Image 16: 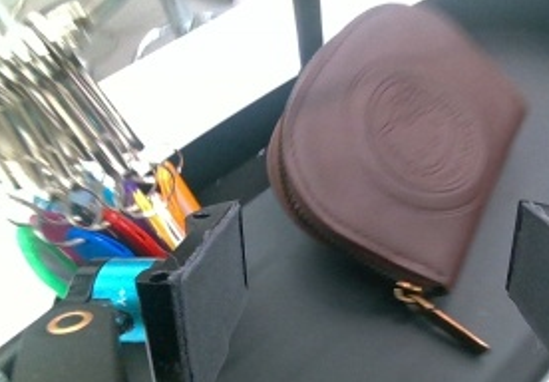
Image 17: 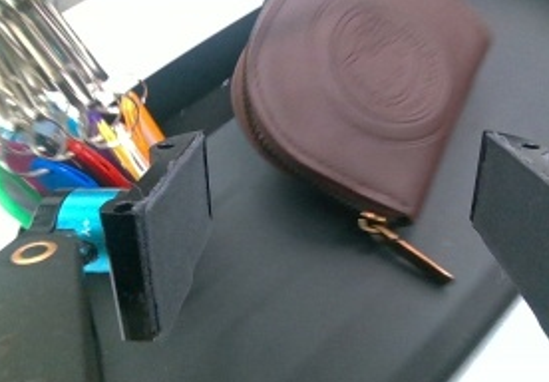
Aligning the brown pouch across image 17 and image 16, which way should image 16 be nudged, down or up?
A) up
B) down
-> A) up
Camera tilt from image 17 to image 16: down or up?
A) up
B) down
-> A) up
